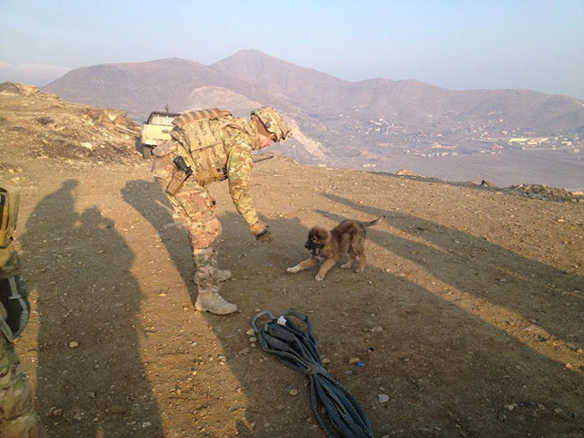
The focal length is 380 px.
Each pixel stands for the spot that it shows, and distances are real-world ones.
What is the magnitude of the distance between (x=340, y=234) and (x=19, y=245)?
5025 millimetres

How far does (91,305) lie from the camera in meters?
4.39

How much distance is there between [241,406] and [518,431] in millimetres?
2009

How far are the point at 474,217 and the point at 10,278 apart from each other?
8.06 meters

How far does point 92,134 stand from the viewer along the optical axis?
15.8 metres

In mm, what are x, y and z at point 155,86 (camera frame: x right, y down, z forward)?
(-27448, -26714, 76812)

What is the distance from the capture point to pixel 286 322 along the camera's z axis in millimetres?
3793

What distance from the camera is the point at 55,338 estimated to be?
12.3 ft

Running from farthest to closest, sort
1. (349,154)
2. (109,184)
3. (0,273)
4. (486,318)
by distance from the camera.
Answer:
1. (349,154)
2. (109,184)
3. (486,318)
4. (0,273)

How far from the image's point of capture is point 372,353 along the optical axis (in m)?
3.59

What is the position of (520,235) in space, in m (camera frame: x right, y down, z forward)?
(4.17, 0.31, 6.97)

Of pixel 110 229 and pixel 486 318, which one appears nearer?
pixel 486 318

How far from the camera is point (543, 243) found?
259 inches

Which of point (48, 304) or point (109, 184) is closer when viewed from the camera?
point (48, 304)

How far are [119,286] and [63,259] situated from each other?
138 centimetres

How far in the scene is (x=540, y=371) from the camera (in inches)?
131

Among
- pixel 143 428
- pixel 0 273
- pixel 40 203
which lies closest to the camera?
pixel 0 273

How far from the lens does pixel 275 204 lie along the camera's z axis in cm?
889

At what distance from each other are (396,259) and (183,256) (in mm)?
3278

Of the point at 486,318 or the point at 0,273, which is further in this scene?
the point at 486,318

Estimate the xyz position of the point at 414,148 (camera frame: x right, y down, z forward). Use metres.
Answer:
(23.65, -13.63, 73.56)

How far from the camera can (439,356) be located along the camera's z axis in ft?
11.6

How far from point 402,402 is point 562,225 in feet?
21.1
